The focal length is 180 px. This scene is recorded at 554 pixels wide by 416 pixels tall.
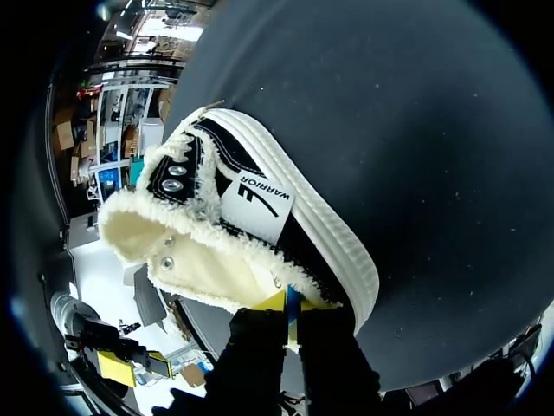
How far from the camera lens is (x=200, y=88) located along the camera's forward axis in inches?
8.45

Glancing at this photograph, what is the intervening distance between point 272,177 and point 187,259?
86 mm

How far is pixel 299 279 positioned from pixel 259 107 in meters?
0.147

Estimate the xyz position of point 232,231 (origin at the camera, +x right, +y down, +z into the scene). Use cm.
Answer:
(-2.3, 0.5, 7.3)

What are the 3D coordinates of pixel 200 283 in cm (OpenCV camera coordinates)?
(-6.3, 4.5, 11.4)

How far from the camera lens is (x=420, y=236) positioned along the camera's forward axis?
0.270 feet

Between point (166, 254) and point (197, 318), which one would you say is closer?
point (166, 254)

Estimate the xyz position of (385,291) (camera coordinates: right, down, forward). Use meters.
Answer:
(0.063, 0.046, 0.101)

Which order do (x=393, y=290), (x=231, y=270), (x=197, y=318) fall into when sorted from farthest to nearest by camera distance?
(x=197, y=318)
(x=231, y=270)
(x=393, y=290)

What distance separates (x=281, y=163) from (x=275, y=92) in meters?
0.070

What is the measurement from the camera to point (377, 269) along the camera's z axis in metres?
0.103

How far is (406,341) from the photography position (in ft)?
0.298

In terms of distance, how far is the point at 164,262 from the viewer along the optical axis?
0.110 m

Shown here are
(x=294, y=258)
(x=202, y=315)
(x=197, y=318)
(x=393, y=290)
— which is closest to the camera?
(x=294, y=258)

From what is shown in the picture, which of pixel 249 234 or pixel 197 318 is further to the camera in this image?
pixel 197 318

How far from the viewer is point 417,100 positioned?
65 mm

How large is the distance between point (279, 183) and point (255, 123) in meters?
0.075

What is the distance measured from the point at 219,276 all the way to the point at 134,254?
6.5 centimetres

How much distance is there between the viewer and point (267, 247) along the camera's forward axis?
0.247 ft

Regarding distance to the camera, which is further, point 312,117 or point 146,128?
point 146,128

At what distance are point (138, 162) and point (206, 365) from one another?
5.490ft

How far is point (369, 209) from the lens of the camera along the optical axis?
0.101m

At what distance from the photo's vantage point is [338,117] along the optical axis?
100 millimetres
